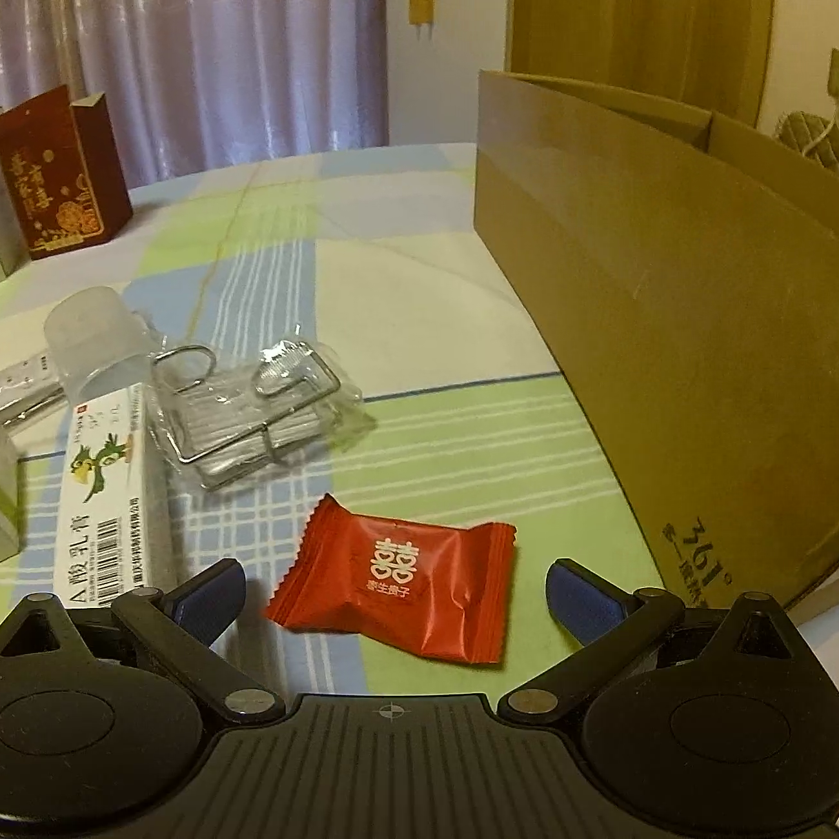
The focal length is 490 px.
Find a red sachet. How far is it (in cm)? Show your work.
Pixel: (425, 590)
Opposite edges: (295, 562), (506, 596)
Apparent size = sqrt((506 - 295)^2 + (596 - 562)^2) = 214 px
True size ≈ 6.6 cm
Distance = focal length * true size / apparent size = 490 * 6.6 / 214 = 15.1 cm
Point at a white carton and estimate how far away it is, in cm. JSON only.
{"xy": [113, 546], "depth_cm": 13.8}
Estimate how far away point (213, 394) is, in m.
0.189
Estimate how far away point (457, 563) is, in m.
0.144
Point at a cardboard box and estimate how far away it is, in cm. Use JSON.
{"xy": [716, 298], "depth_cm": 10.4}
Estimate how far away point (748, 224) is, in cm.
8.3
